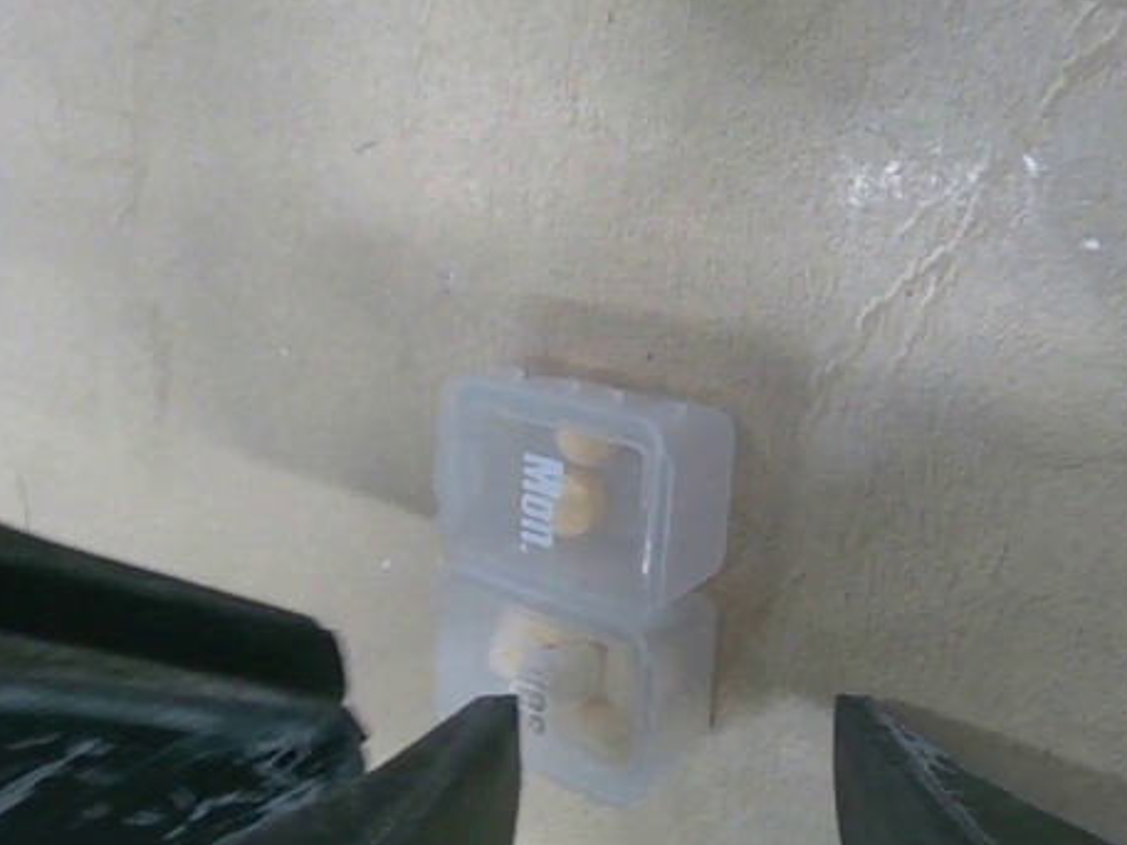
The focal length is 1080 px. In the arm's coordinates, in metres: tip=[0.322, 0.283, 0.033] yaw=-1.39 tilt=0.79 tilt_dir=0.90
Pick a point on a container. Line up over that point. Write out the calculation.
Container: pixel (604, 673)
Spot straight below the gripper: (705, 670)
Error right in the image ≈ -0.010 m
Error up in the image ≈ 0.001 m
Image right, in the arm's axes = (cos(yaw), sin(yaw)) = (cos(-1.39), sin(-1.39)) = (0.180, -0.984)
Image up, in the arm's axes = (-sin(yaw), cos(yaw)) = (0.984, 0.180)
Move = error right × image right + error up × image up = -0.010 × (0.180, -0.984) + 0.001 × (0.984, 0.180) = (-0.001, 0.010) m
Goal = tip + move = (0.322, 0.283) + (-0.001, 0.010) = (0.321, 0.293) m
Distance to move = √((-0.001)² + 0.010²) = 0.010 m
Lined up before the move (within 0.02 m)? 0.010 < 0.02, so yes
